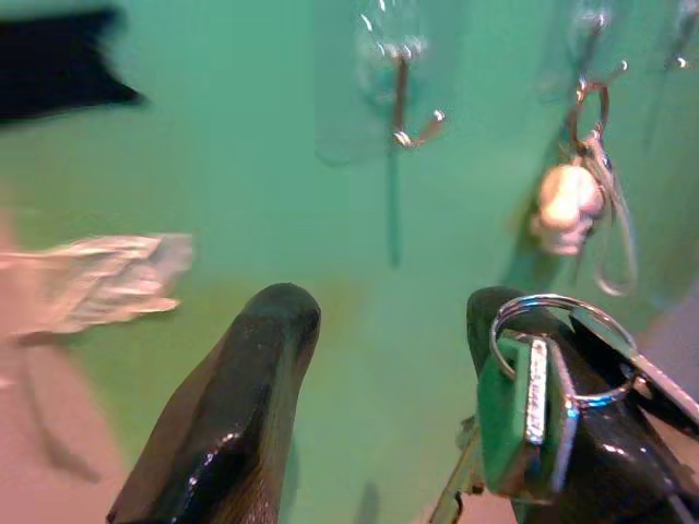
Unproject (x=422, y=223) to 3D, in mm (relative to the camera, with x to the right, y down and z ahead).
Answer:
(24, -15, 158)

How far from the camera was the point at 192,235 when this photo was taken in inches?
4.29

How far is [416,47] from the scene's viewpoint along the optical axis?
0.123 metres

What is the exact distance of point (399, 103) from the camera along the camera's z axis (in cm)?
12.8

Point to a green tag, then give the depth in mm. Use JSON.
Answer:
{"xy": [535, 392], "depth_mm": 63}

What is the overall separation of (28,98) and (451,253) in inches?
5.55

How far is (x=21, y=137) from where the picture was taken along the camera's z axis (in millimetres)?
80

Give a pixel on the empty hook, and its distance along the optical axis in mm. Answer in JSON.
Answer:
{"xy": [401, 100], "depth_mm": 128}

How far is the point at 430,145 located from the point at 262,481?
113 millimetres

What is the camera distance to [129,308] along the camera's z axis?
0.112m

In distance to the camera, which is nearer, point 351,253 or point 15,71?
point 15,71

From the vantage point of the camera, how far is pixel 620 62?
0.609ft

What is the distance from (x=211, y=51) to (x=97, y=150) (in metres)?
0.031

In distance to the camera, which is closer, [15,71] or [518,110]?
[15,71]

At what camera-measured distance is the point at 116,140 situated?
90 millimetres

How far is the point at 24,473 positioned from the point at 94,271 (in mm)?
61

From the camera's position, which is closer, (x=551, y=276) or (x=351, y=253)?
(x=351, y=253)

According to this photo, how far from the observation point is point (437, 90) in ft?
0.440

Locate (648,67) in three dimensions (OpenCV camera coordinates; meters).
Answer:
(0.134, -0.090, 0.200)
